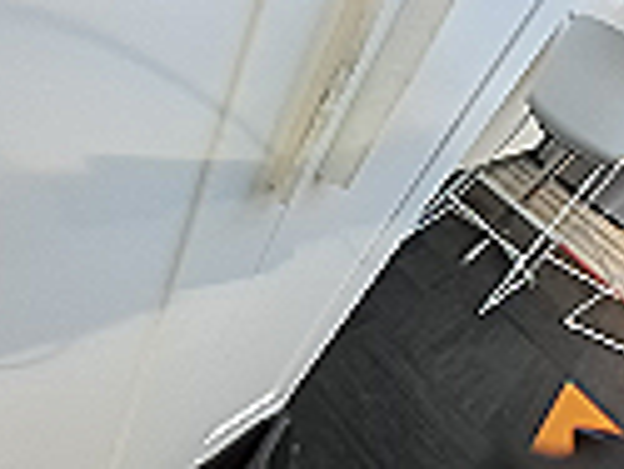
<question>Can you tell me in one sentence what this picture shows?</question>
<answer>It shows a tilted, blurry view of a pale panelled surface beside a dark floor, with a grey chair on thin metal legs at the upper right.</answer>
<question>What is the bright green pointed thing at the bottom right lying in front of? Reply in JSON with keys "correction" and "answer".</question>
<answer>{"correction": "The pointed thing at the bottom right is orange, not green.", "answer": "It is in front of the dark floor."}</answer>
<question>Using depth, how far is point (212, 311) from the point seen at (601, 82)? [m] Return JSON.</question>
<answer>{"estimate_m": 1.53}</answer>
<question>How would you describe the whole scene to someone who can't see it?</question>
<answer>The view is tilted, with a large pale surface marked by shadows and beige strips filling the left side. On the right is a dark floor with a grey chair on thin, light-coloured legs near the top. A bright orange pointed shape pokes in at the bottom right.</answer>
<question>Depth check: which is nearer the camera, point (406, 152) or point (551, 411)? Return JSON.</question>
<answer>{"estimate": "point (406, 152)"}</answer>
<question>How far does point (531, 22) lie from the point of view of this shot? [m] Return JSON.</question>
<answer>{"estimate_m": 0.52}</answer>
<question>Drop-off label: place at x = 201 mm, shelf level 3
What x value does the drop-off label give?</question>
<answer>The label gives an x value of 201 mm.</answer>
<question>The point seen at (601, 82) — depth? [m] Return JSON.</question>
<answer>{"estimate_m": 1.43}</answer>
